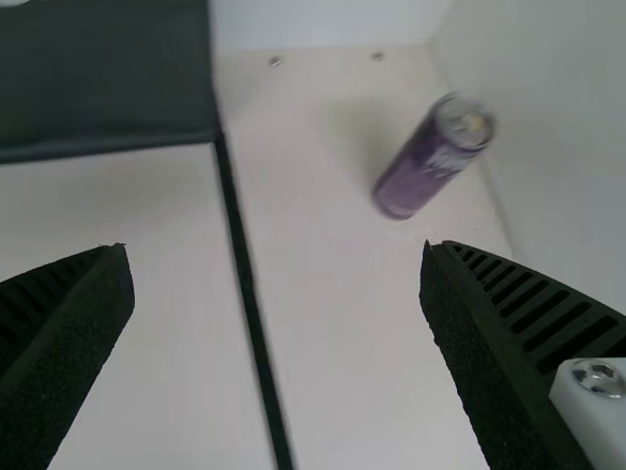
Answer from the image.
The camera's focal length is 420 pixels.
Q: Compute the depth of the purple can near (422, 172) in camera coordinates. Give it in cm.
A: Approximately 38.7 centimetres.
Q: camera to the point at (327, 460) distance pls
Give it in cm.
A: Approximately 37.1 centimetres.
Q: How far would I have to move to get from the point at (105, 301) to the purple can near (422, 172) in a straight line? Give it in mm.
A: Approximately 332 millimetres.
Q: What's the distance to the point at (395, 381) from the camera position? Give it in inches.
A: Approximately 16.1 inches.
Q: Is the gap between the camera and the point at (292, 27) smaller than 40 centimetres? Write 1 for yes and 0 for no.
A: 0
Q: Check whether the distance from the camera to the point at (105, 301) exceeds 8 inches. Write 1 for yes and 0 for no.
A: 0
